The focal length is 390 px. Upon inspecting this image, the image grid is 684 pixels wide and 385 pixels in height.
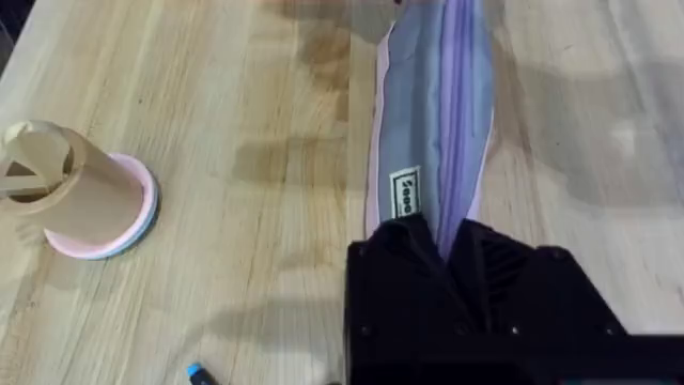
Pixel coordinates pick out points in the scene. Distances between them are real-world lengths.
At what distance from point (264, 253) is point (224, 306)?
0.043 meters

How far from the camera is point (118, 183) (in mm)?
255

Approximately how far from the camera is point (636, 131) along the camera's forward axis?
11.42 inches

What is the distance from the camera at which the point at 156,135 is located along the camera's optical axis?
1.039 ft

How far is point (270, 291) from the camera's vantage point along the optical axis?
26.1cm

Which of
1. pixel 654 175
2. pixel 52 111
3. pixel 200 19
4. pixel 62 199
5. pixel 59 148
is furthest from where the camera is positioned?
pixel 200 19

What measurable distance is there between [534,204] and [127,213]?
0.281m

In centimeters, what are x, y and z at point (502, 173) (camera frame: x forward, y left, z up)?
(28.3, -11.9, 1.6)

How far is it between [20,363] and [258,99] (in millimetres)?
245

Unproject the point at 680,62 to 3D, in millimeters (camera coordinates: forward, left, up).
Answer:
(311, -273, 107)

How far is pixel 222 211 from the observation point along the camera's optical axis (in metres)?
0.286

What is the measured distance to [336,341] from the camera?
0.807ft

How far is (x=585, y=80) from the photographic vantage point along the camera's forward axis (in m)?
0.310

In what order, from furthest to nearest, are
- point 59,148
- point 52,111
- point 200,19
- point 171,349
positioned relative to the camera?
point 200,19 > point 52,111 > point 171,349 > point 59,148

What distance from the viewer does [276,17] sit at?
0.359 m

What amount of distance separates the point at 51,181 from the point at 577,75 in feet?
1.231

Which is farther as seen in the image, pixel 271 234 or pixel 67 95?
pixel 67 95

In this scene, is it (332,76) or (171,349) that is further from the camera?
(332,76)

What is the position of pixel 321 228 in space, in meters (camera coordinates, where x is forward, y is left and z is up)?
(0.276, 0.013, -0.023)

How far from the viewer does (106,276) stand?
0.894 ft

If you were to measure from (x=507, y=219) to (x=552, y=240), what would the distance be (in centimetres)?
3.1

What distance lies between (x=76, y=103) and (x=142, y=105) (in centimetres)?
6.1

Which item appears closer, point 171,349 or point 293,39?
point 171,349
